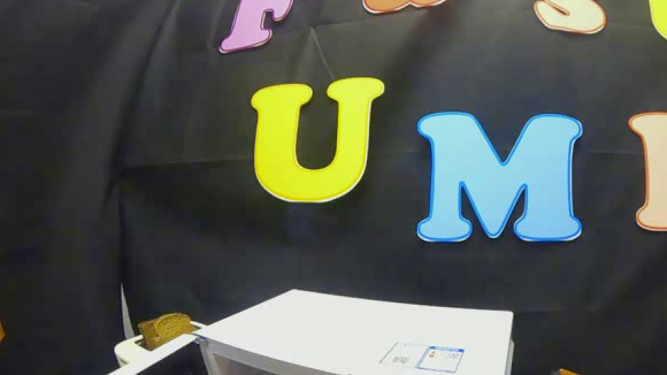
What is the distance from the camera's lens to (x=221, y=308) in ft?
2.995

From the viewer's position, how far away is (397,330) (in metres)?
0.430

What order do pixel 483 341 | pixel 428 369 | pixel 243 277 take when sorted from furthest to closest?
pixel 243 277
pixel 483 341
pixel 428 369

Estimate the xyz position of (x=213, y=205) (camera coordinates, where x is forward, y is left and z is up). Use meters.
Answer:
(0.936, 0.319, -0.044)

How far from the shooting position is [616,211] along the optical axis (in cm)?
58.4

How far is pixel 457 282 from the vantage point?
2.301ft

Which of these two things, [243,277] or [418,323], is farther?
[243,277]

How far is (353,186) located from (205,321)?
592 millimetres

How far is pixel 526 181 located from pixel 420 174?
22.1 cm

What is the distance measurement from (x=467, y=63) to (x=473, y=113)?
0.138 metres

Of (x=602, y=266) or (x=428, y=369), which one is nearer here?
(x=428, y=369)

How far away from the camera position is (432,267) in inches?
28.50

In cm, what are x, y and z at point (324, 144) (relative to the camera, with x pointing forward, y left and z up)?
(84.1, 2.3, 11.0)

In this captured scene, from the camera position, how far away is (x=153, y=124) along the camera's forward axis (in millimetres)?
1049

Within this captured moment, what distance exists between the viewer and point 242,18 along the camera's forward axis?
3.209ft

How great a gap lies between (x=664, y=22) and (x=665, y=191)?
523 mm

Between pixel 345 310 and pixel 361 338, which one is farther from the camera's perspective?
pixel 345 310

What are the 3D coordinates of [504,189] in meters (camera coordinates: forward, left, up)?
(0.684, -0.341, 0.000)

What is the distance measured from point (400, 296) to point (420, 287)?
4.9 centimetres

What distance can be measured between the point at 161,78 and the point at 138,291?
0.717 m

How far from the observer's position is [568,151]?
64.1 centimetres

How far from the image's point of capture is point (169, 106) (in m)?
1.037

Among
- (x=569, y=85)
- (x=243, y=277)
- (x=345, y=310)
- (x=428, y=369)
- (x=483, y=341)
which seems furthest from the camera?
(x=243, y=277)
